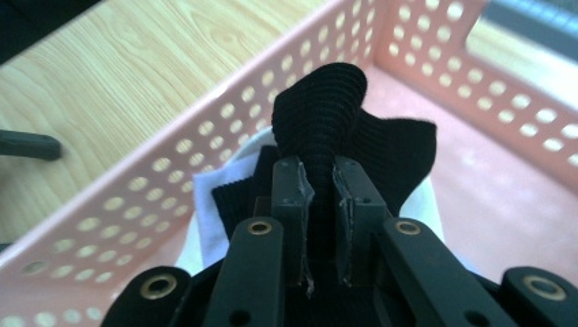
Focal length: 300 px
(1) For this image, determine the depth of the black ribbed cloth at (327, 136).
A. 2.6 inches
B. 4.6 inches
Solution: B.
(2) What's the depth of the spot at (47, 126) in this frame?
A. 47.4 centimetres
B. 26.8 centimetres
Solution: B.
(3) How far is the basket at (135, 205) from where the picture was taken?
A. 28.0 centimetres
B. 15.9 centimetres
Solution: B.
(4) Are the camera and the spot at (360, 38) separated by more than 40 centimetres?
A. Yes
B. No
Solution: B.
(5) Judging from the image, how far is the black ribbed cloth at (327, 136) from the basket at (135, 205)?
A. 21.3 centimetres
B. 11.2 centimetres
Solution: B.
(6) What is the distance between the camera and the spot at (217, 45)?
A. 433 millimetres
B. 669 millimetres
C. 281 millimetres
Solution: C.
